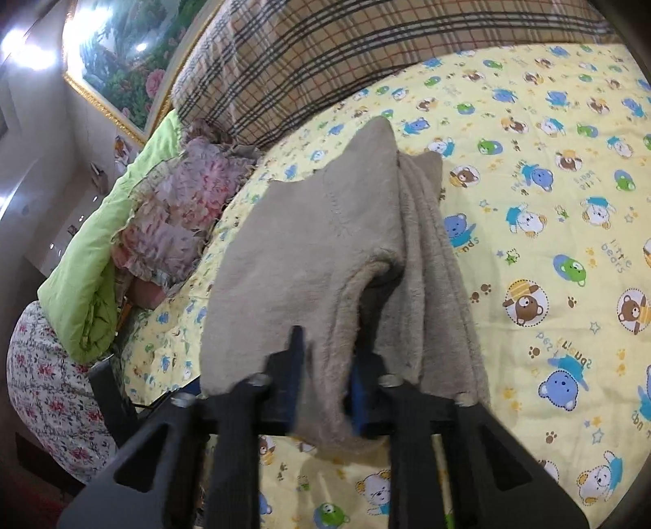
Query: I'm checking: pixel 326,73 further than 300 mm from the camera? Write 1 for yes and 0 for no.
Result: 1
Query: Along the viewing direction, how far away is pixel 242,105? Reply in plain English.
Result: I'd estimate 465 mm.
Query: What's the camera depth reading for pixel 416,84? Reply in plain English.
Result: Close to 276 mm.
Query: How long would a straight line from pixel 326,73 to pixel 241,202 be? Reply in plain English.
Result: Estimated: 320 mm.
Query: pixel 180,146 further from lens than pixel 293,106
Write 1 for yes and 0 for no.
Result: 1
Query: Between pixel 293,106 and pixel 416,84, how far is it? Reply in plain English.
Result: roughly 277 mm
Query: the depth at pixel 241,202? Reply in plain English.
Result: Roughly 506 mm from the viewpoint.
